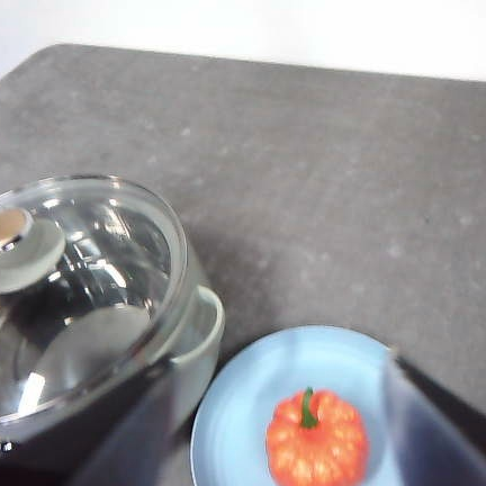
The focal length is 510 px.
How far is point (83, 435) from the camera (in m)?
0.09
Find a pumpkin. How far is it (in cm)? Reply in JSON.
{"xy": [317, 443], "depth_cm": 36.6}
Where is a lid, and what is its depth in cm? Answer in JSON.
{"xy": [69, 316], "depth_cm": 51.8}
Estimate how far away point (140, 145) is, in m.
0.73
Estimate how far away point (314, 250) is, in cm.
55.9
